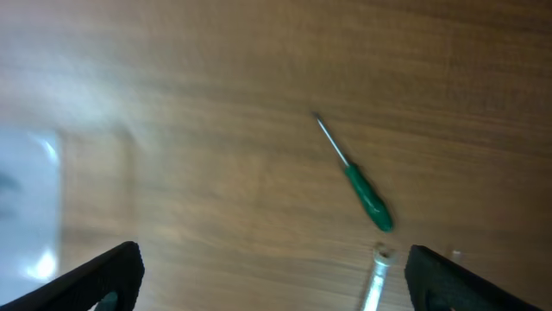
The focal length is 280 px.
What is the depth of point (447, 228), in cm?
28.0
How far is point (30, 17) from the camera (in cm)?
29.2
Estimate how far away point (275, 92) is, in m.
0.285
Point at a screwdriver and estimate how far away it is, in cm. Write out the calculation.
Position in the image: (373, 203)
Edges: (312, 113), (390, 230)
Span in the image = sqrt((390 - 312)^2 + (230 - 113)^2) = 141 px
Real span ≈ 13.9 cm
Distance from the camera = focal length * real span / span in the image = 280 * 13.9 / 141 = 27.6 cm
